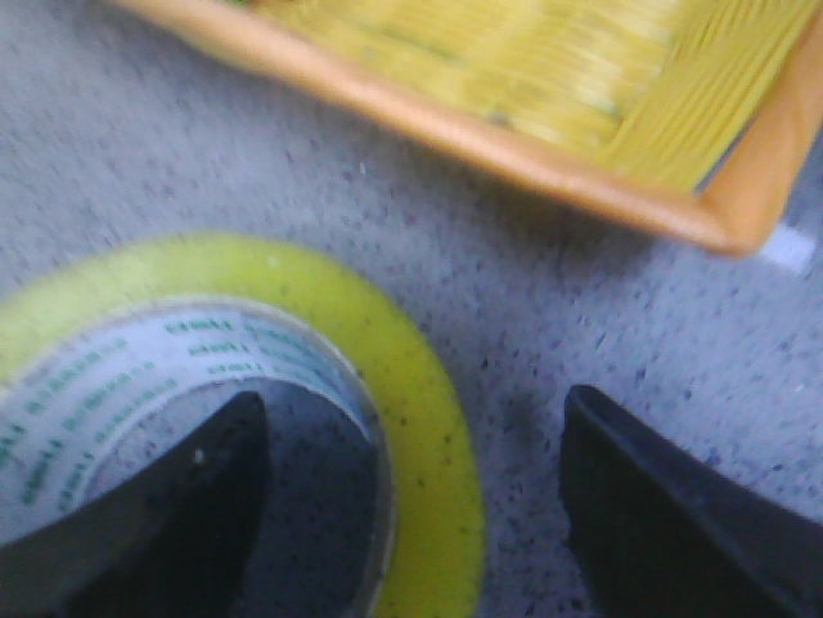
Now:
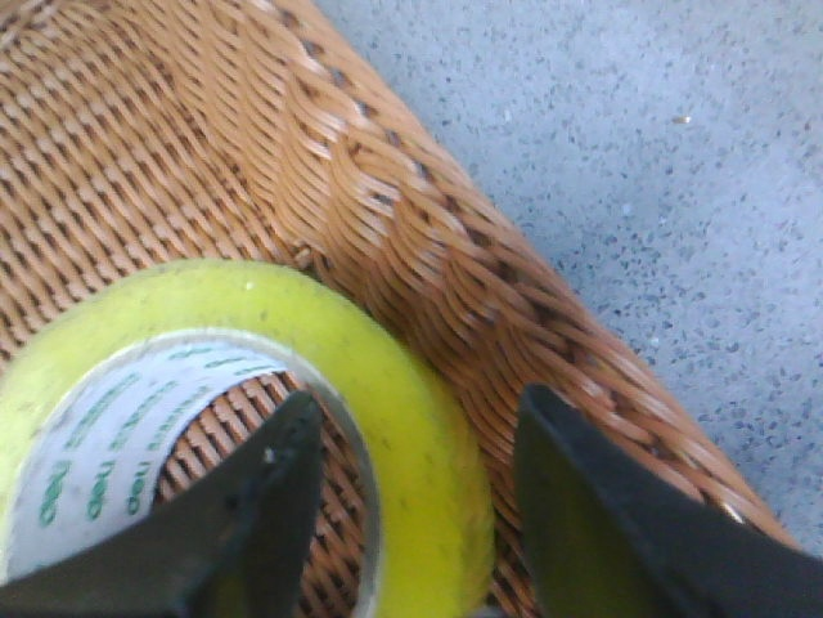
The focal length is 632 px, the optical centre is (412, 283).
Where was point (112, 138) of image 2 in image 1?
out of view
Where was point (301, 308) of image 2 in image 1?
moved
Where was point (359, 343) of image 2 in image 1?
moved
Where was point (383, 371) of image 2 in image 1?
moved
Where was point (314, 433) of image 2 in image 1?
on the gripper
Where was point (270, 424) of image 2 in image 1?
on the gripper
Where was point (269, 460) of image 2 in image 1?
on the gripper
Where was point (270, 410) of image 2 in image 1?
on the gripper
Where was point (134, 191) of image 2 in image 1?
out of view
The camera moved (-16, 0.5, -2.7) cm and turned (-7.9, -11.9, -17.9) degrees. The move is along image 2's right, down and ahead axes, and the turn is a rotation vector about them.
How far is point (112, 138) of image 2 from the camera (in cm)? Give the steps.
Same point in image 1: out of view, so can't triangulate
Estimated depth ≈ 21.7 cm
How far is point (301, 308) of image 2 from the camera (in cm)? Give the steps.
Same point in image 1: it moved, so can't triangulate
Estimated depth ≈ 12.8 cm
